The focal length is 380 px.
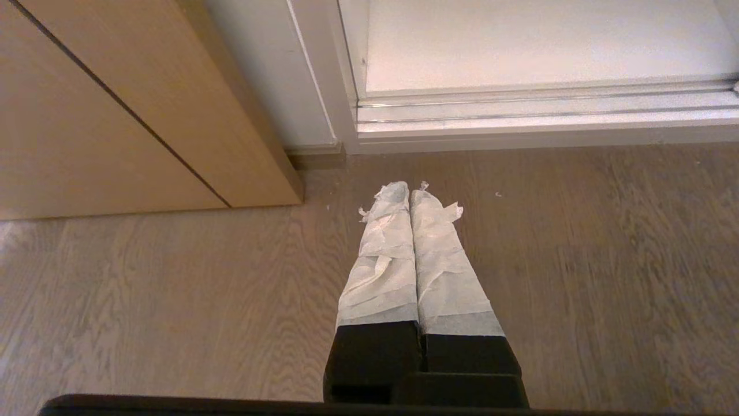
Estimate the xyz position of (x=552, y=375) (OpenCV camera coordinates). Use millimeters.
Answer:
(297, 265, 604)

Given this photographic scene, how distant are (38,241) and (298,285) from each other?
60.0 cm

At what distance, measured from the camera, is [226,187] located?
2.256ft

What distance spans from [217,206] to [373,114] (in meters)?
0.37

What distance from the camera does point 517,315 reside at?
0.65 metres

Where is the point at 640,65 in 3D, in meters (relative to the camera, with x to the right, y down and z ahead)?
(0.540, -0.294, 0.739)

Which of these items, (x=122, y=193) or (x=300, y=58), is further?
(x=122, y=193)

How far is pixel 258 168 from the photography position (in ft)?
2.06

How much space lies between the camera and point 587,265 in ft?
2.19

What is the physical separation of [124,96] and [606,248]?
0.80 metres

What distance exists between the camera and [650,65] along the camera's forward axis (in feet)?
2.42

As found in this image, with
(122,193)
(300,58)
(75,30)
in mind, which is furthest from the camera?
(122,193)

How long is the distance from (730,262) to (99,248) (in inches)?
47.62

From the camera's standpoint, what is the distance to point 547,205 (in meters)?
0.72

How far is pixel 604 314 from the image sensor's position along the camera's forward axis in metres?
0.63

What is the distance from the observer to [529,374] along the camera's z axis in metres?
0.61

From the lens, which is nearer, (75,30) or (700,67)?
(75,30)

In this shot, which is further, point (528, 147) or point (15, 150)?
point (528, 147)

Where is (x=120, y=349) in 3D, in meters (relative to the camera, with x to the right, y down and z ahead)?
(-0.468, 0.256, 0.696)

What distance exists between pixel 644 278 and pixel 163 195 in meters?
0.89

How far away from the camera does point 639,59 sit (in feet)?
2.44

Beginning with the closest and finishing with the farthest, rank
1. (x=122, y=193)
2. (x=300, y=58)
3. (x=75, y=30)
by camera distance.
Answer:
1. (x=75, y=30)
2. (x=300, y=58)
3. (x=122, y=193)

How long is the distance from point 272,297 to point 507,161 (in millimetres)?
539
